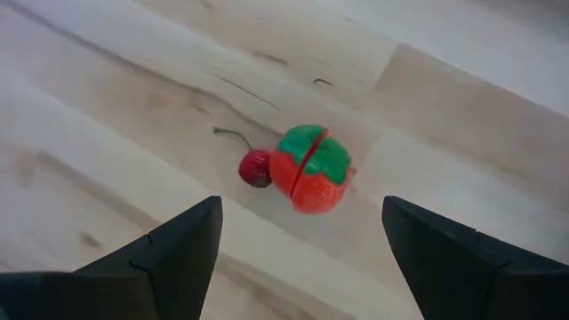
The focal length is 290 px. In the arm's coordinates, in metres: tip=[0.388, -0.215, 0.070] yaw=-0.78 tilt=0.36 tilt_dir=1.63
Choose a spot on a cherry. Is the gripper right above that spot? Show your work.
Cherry: at (255, 167)
Going straight down, the gripper lands at: (324, 187)
Error right in the image ≈ -0.044 m
Error up in the image ≈ 0.006 m
Image right, in the arm's axes = (cos(yaw), sin(yaw)) = (cos(-0.78), sin(-0.78)) = (0.711, -0.703)
Image up, in the arm's axes = (-sin(yaw), cos(yaw)) = (0.703, 0.711)
Move = error right × image right + error up × image up = -0.044 × (0.711, -0.703) + 0.006 × (0.703, 0.711) = (-0.027, 0.035) m
Target = tip + move = (0.388, -0.215) + (-0.027, 0.035) = (0.361, -0.180) m
Distance to move = √((-0.027)² + 0.035²) = 0.044 m
Lined up (within 0.02 m)? 0.044 ≥ 0.02, so no
